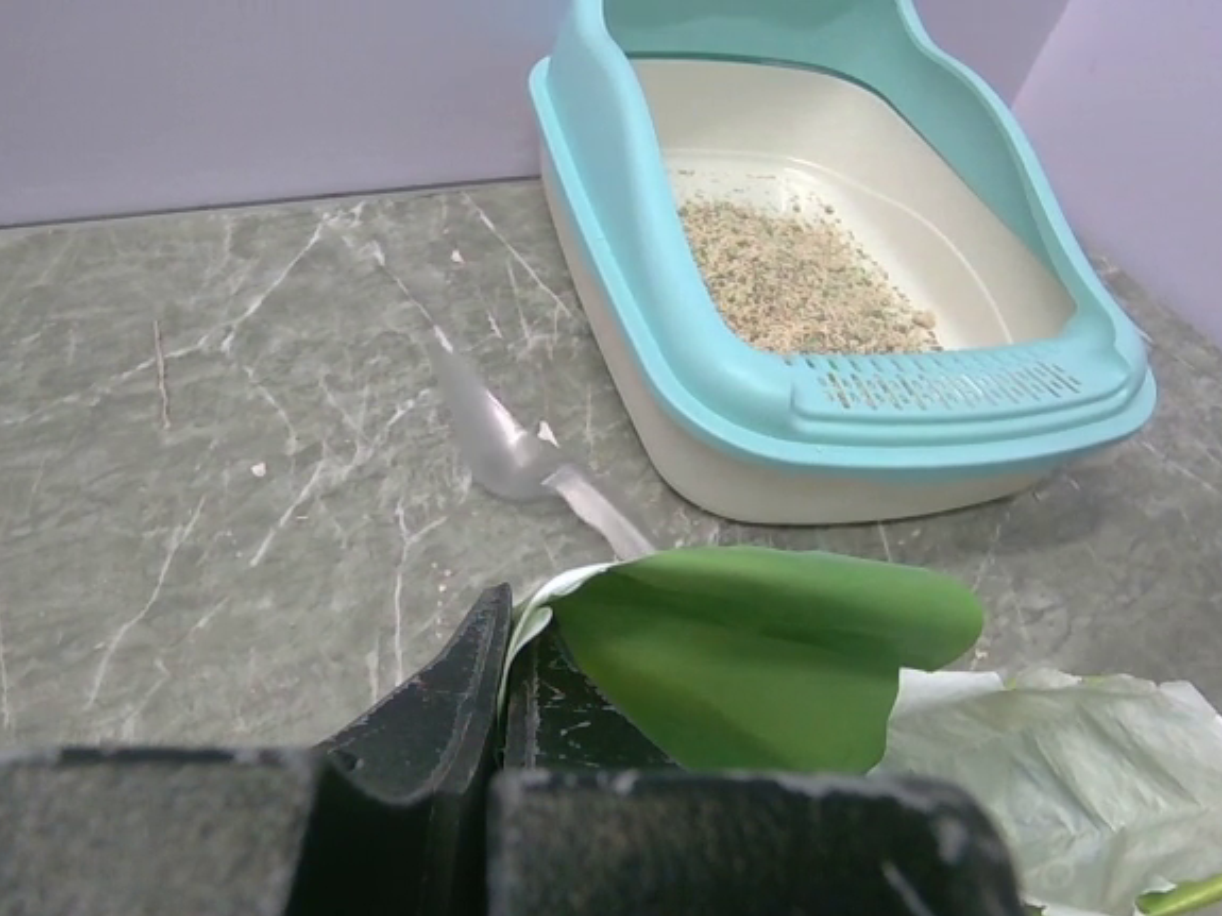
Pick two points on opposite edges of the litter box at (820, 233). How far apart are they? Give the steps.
Physical size: about 32.0 cm
Endpoints: (596, 337), (1024, 139)
Size in pixels = sqrt((1024 - 596)^2 + (337 - 139)^2) = 472 px
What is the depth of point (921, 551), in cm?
51.4
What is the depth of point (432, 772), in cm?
7.3
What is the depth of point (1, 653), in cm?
40.0
